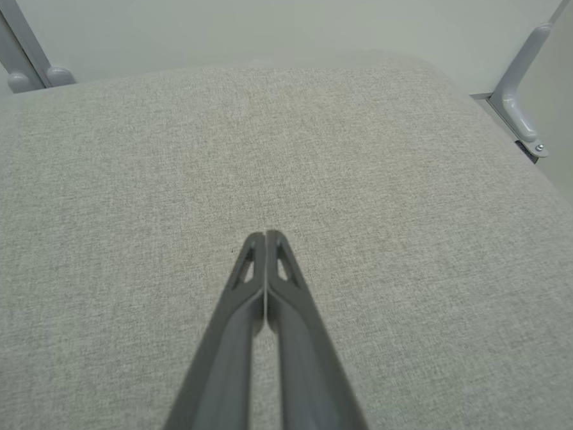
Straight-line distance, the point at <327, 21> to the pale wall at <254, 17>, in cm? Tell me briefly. That's roughly 13.3 cm.
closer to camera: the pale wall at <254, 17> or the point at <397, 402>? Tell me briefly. The point at <397, 402> sits closer.
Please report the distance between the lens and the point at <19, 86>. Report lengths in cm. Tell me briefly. Estimated at 49.4 cm.
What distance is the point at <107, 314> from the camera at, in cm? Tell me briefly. Depth: 15.5 cm.
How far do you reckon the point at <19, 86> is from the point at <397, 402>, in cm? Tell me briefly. Roughly 69.7 cm in a straight line.
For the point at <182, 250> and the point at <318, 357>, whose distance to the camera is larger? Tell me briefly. My answer is the point at <182, 250>.
